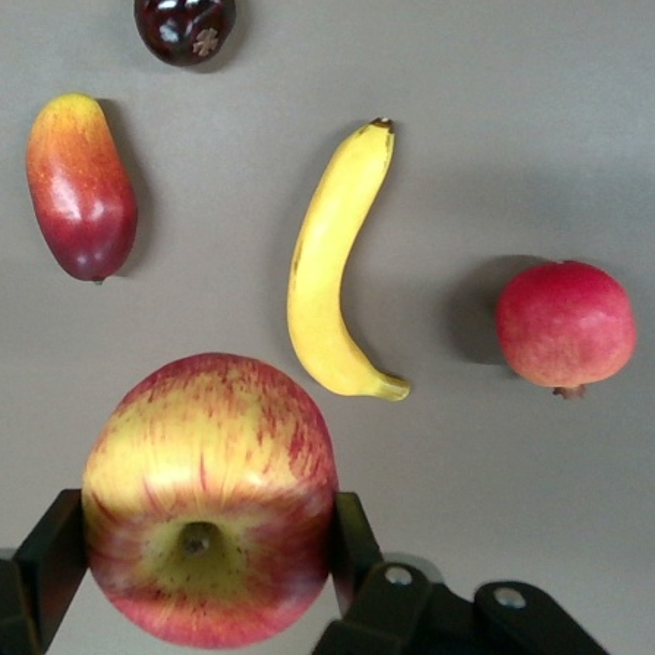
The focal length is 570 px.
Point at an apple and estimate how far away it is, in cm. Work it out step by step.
Location: (211, 469)
Endpoints: (82, 501), (333, 501)
Apparent span = 333 - 82 = 251 px
Physical span: about 6.2 cm
Depth = focal length * physical span / apparent span = 570 * 6.2 / 251 = 14.1 cm
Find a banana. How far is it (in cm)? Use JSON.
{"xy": [328, 352], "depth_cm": 38.1}
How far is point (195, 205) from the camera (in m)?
0.403
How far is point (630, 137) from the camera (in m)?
0.347
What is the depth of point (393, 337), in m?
0.408
